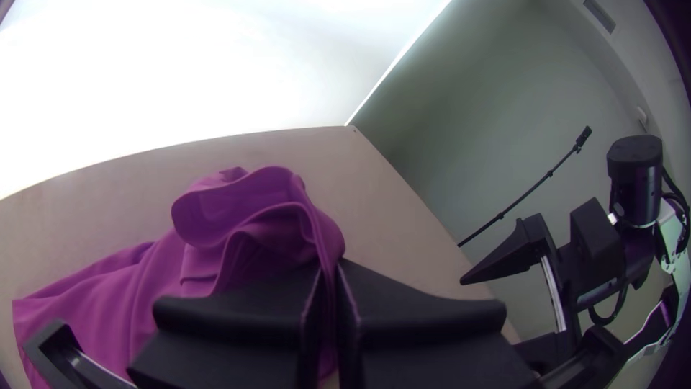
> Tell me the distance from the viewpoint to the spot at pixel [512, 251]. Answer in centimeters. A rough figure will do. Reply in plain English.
The spot at pixel [512, 251] has a depth from the camera of 17 cm.
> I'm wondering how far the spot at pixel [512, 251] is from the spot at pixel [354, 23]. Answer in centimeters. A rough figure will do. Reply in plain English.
Straight-line distance, the spot at pixel [354, 23] to the spot at pixel [512, 251]: 60 cm.
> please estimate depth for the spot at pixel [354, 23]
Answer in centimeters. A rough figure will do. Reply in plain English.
Seen from the camera, the spot at pixel [354, 23] lies at a depth of 51 cm.
